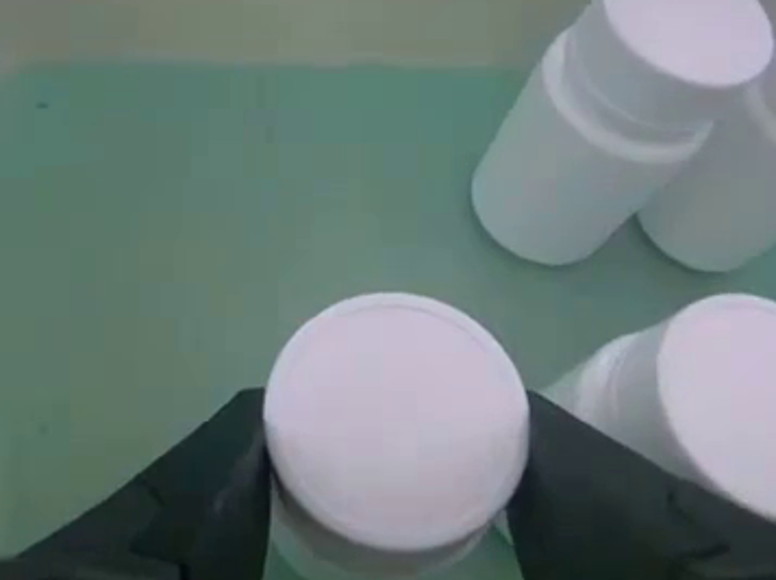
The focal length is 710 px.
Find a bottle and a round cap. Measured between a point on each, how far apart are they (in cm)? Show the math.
Bottle: at (664, 46), depth ≈ 13.4 cm
Round cap: at (396, 415), depth ≈ 9.4 cm
Offset across the image ≈ 8.6 cm
Depth offset = 13.4 - 9.4 = 4.0 cm
Total distance = sqrt(offset across the image^2 + depth offset^2) = sqrt(8.6^2 + 4.0^2) = 9.5 cm
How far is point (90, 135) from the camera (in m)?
0.191
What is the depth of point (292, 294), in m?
0.180
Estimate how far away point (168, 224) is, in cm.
18.3
